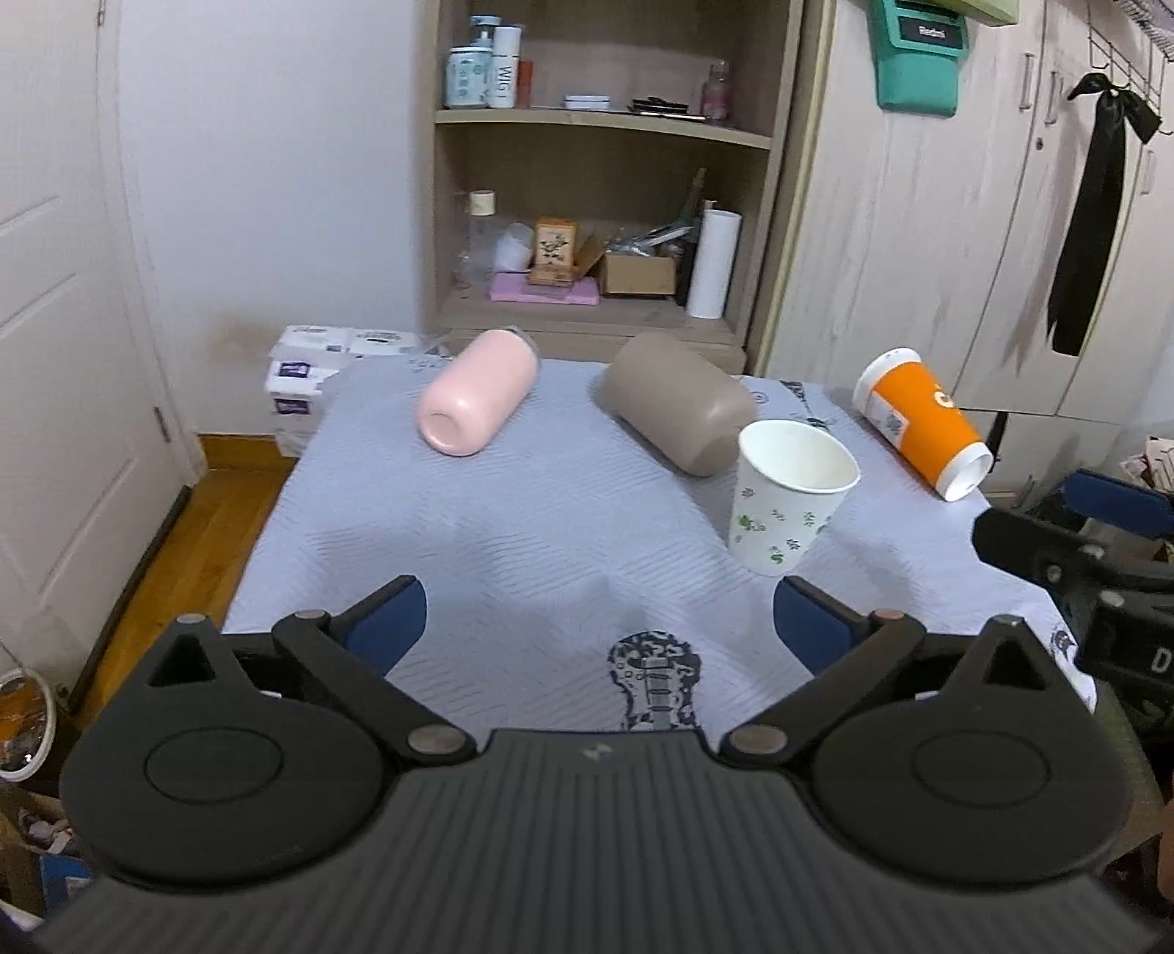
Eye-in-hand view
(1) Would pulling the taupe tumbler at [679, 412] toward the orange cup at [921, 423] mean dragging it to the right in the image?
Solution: Yes
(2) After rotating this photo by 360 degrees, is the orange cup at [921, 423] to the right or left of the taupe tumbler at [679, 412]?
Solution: Right
